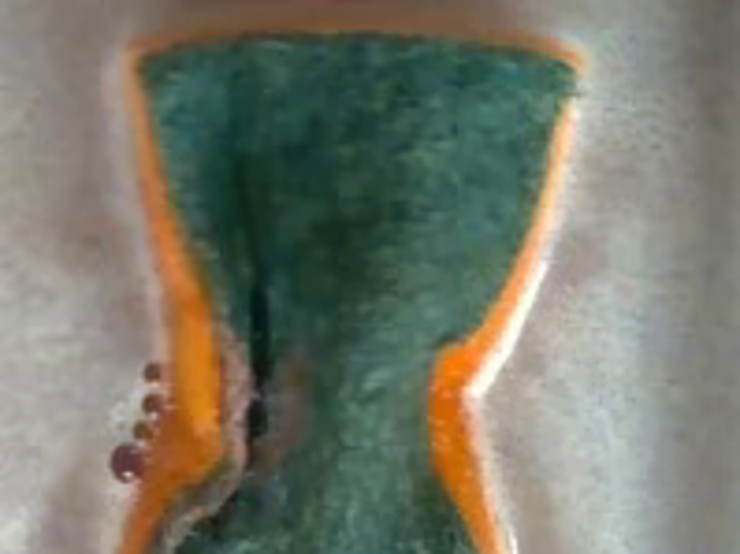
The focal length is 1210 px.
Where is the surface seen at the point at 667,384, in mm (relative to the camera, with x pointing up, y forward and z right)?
(-14, 163, 40)

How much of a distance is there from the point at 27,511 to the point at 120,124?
0.171 feet

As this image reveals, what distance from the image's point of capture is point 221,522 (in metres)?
0.144

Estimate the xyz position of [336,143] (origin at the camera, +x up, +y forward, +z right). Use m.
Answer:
(0.015, 0.136, -0.004)

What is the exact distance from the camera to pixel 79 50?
151 millimetres

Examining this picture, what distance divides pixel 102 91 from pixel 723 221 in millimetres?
82

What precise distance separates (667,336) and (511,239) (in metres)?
0.033

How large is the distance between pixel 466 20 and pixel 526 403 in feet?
0.166

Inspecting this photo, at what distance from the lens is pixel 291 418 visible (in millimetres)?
142

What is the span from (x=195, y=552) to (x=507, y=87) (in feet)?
0.217

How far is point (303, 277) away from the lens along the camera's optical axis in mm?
139

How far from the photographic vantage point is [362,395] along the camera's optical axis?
0.141m

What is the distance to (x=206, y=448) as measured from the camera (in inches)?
5.74

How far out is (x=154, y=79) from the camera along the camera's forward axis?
0.445 feet

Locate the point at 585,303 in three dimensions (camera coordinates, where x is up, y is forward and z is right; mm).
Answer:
(-3, 161, 28)

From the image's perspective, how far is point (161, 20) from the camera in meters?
0.151

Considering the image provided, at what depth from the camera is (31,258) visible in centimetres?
15.4
